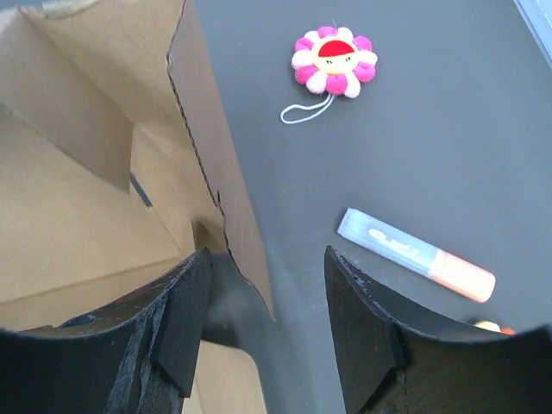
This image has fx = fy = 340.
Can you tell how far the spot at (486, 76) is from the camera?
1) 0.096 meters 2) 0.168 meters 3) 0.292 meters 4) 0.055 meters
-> 3) 0.292 meters
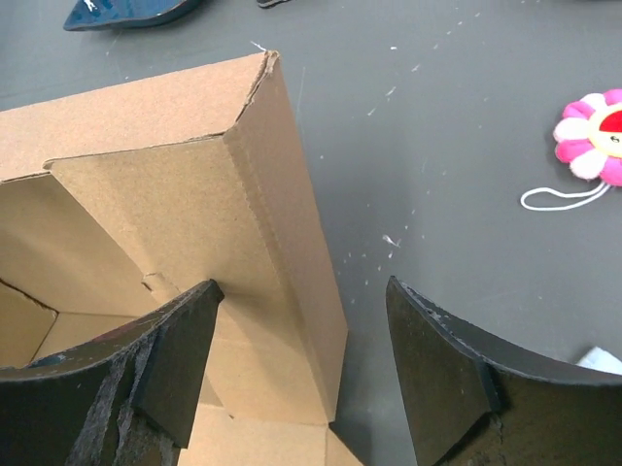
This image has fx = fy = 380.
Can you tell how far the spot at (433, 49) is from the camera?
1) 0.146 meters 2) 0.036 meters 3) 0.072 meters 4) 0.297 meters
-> 4) 0.297 meters
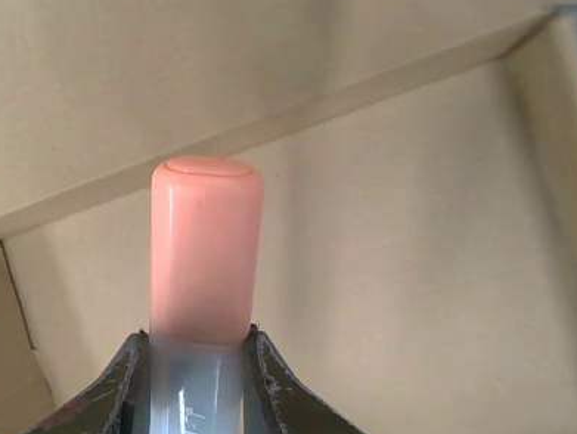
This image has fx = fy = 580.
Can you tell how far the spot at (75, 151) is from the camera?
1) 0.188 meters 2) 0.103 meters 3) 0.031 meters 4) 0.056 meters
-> 1) 0.188 meters
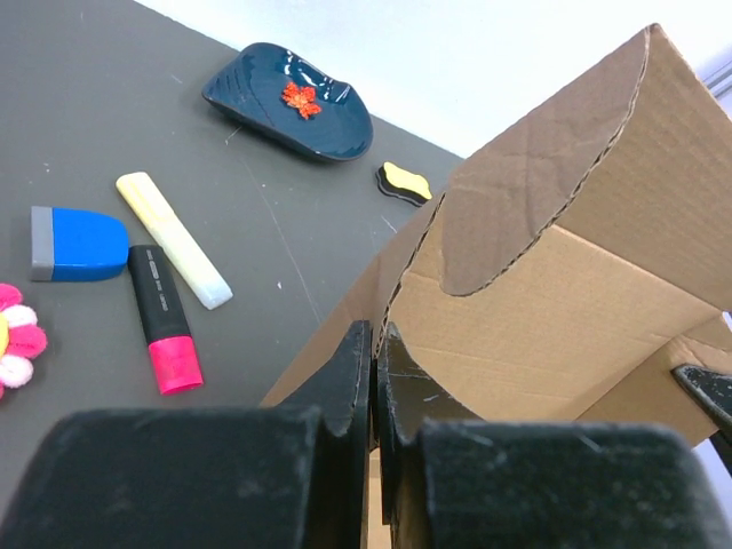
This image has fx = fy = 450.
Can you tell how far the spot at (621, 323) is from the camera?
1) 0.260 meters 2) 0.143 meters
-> 1) 0.260 meters
